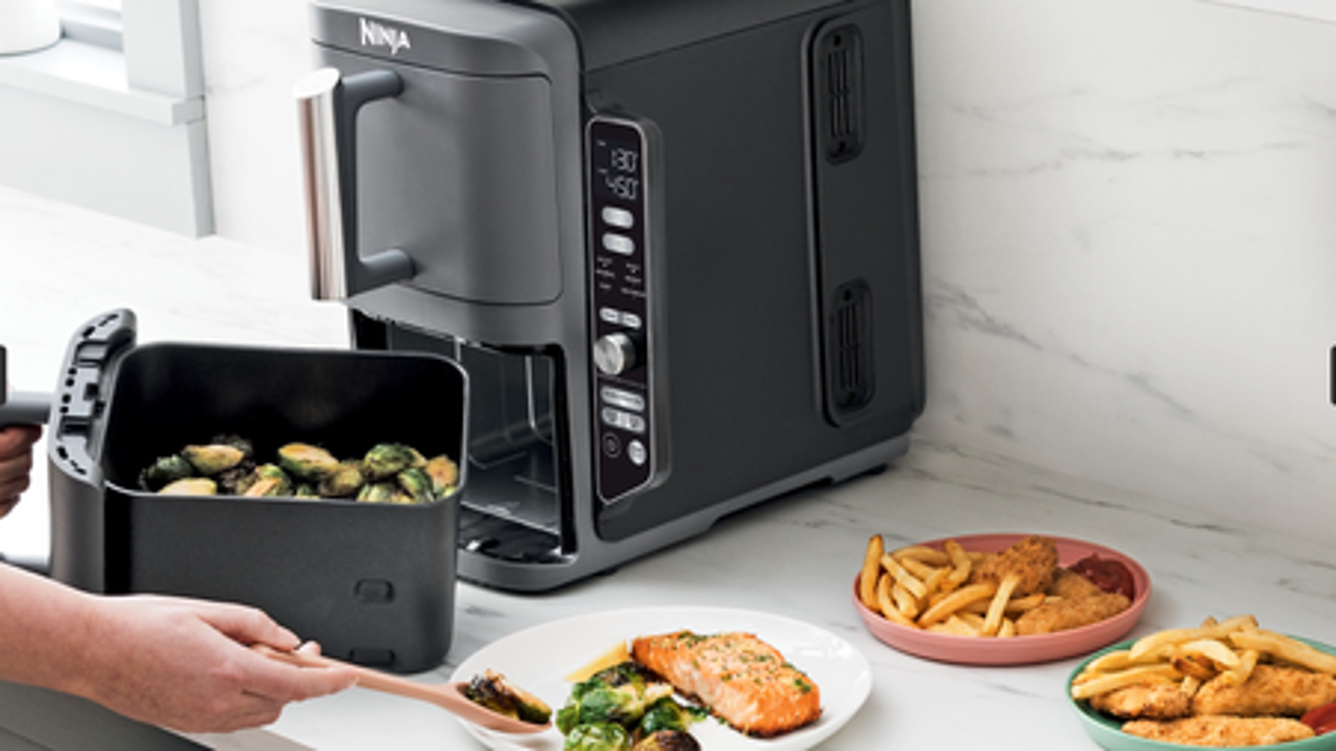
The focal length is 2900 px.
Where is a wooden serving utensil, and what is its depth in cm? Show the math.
Location: (414, 690)
Opposite edges: (253, 645), (550, 725)
Apparent size = sqrt((550 - 253)^2 + (725 - 645)^2) = 308 px
Actual size ≈ 19.0 cm
Distance = focal length * actual size / apparent size = 2900 * 19.0 / 308 = 178.9 cm
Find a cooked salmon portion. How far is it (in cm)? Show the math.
Location: (734, 678)
Opposite edges: (636, 639), (820, 713)
Apparent size = sqrt((820 - 636)^2 + (713 - 639)^2) = 198 px
Actual size ≈ 12.6 cm
Distance = focal length * actual size / apparent size = 2900 * 12.6 / 198 = 184.5 cm
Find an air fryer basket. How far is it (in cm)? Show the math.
Location: (271, 538)
Opposite edges: (51, 434), (455, 541)
Apparent size = sqrt((455 - 51)^2 + (541 - 434)^2) = 418 px
Actual size ≈ 27.1 cm
Distance = focal length * actual size / apparent size = 2900 * 27.1 / 418 = 188.0 cm
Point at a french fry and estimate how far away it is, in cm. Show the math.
Location: (1189, 633)
Opposite edges: (1132, 648), (1254, 618)
Apparent size = sqrt((1254 - 1132)^2 + (648 - 618)^2) = 126 px
Actual size ≈ 7.9 cm
Distance = focal length * actual size / apparent size = 2900 * 7.9 / 126 = 181.8 cm
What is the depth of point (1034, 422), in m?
2.258
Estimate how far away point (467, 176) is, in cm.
195.5
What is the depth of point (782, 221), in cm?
208.4
